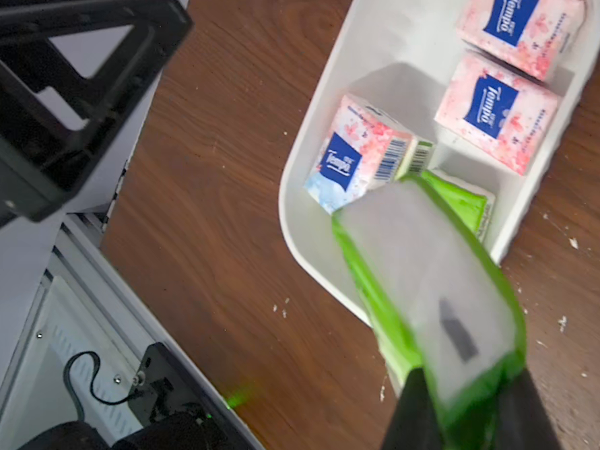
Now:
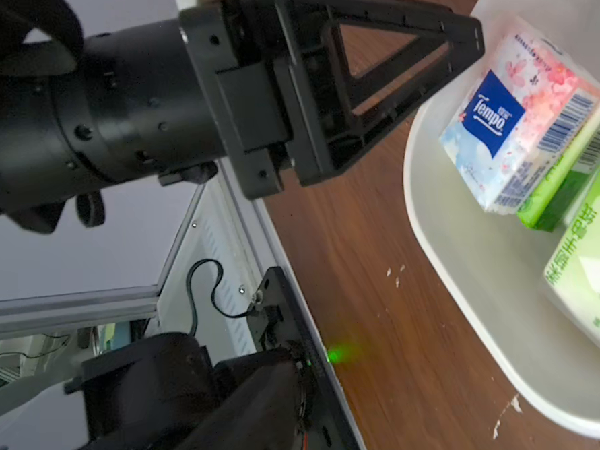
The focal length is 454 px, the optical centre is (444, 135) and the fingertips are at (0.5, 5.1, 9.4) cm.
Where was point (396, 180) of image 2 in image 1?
[273, 229]
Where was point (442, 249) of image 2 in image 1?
[320, 267]
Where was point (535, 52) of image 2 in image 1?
[362, 116]
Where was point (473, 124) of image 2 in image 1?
[327, 171]
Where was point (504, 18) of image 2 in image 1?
[339, 93]
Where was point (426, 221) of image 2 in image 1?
[305, 250]
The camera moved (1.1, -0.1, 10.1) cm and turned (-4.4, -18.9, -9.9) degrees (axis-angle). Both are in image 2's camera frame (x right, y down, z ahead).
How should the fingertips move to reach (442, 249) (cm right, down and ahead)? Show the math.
In image 1: (320, 267)
Lens distortion: small, but non-square pixels can throw off triangulation
Depth by eye: about 22.1 cm
Right of the camera: about -0.1 cm
Down from the camera: about 5.2 cm
From the fingertips = (right, down, depth) - fingertips = (-0.1, 5.2, 22.1) - (0.5, 5.1, 9.4) = (-0.6, 0.1, 12.7) cm
Would the fingertips close on that exact spot? no
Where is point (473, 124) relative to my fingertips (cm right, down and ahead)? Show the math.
In image 1: (327, 171)
Lens distortion: small
With the camera's turn undone = (327, 171) rotated by (4.4, 18.9, 9.9) degrees = (477, 128)
Shift in x = 477 - 473 = 4 px, too small to triangulate
Depth by eye: about 22.9 cm
Right of the camera = (x - centre x) * depth / focal length = (473 - 444) * 22.9 / 454 = 1.5 cm
Down from the camera = (y - centre y) * depth / focal length = (124 - 135) * 22.9 / 454 = -0.6 cm
From the fingertips = (right, down, depth) - fingertips = (1.5, -0.6, 22.9) - (0.5, 5.1, 9.4) = (1.0, -5.7, 13.5) cm
Would the fingertips close on that exact spot? no
